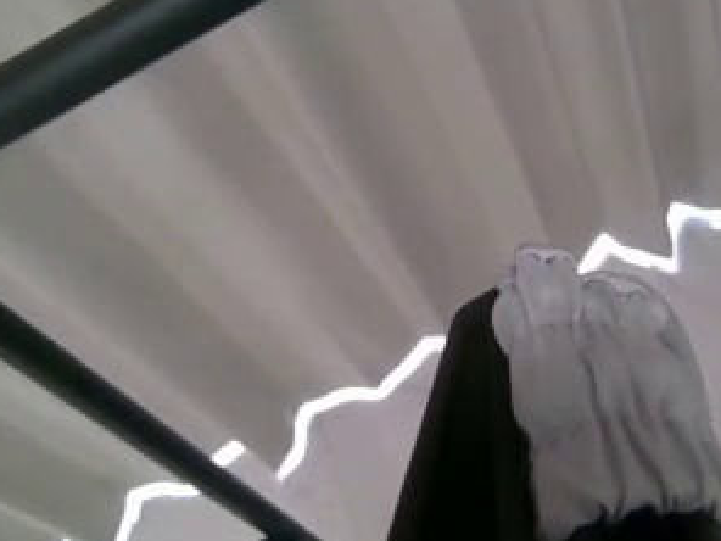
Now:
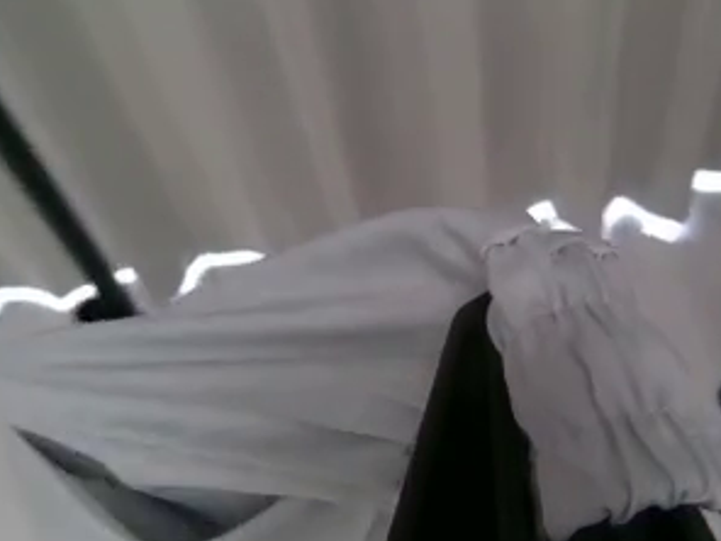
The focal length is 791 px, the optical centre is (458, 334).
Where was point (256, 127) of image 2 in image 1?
[320, 273]
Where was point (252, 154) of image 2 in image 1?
[322, 298]
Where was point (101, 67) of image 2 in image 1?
[165, 272]
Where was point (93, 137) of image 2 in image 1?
[176, 335]
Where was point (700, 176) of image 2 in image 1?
out of view
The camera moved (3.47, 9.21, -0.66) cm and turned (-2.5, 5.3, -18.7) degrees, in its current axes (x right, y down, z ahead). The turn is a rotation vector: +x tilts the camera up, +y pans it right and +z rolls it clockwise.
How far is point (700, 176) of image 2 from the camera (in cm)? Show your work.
Same point in image 1: out of view, so can't triangulate
Estimated depth ≈ 152.8 cm
